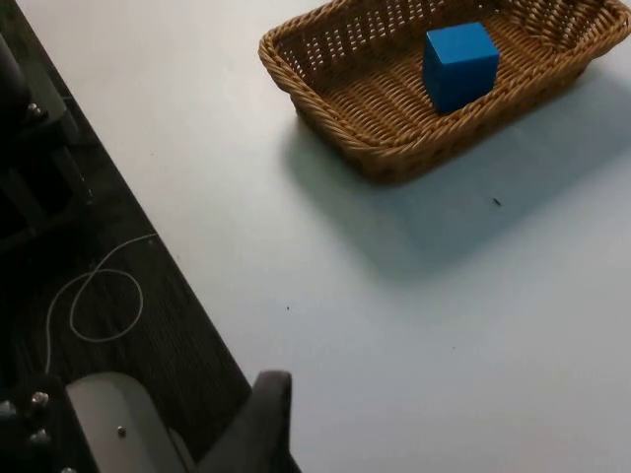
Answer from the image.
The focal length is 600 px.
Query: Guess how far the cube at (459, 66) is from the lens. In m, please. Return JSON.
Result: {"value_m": 0.502}
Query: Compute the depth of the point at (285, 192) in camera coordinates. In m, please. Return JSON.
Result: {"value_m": 0.514}
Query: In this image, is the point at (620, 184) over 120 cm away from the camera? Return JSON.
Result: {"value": false}
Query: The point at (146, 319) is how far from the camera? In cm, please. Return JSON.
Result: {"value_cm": 132.9}
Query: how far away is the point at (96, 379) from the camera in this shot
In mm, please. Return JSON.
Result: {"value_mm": 698}
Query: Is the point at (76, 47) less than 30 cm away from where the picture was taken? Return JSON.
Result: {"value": false}
